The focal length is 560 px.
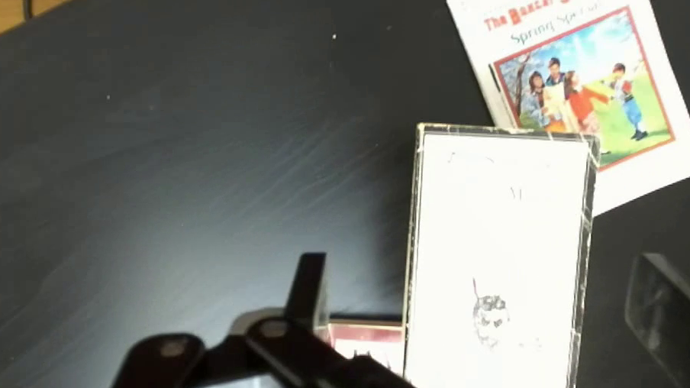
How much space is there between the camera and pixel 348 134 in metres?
0.420

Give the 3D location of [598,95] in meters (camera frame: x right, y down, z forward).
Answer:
(0.188, -0.073, 0.410)

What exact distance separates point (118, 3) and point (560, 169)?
320mm

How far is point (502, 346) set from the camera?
13.13 inches

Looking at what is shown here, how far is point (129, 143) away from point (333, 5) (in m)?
0.178

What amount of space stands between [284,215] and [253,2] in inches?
6.08

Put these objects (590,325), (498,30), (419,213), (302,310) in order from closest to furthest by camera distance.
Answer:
(302,310), (419,213), (498,30), (590,325)

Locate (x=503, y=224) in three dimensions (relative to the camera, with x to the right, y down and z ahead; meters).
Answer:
(0.093, 0.018, 0.326)

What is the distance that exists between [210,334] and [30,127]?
0.647 feet

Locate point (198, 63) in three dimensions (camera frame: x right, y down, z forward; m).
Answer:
(-0.105, -0.094, 0.413)

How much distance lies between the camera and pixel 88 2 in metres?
0.408

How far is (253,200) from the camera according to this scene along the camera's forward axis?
0.423 metres

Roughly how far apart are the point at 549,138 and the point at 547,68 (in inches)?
4.36

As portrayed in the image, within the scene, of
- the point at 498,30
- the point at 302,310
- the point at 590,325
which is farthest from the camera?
the point at 590,325

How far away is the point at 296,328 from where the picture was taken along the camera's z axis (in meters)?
0.116

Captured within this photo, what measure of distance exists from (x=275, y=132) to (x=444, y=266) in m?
0.168

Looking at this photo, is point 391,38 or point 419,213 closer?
point 419,213

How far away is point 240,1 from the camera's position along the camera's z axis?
40.9 cm

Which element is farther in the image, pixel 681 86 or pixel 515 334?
pixel 681 86

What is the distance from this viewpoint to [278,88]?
0.416 m

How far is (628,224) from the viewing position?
0.433 meters

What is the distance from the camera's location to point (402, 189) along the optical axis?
0.426 m

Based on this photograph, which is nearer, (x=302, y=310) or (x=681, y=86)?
(x=302, y=310)
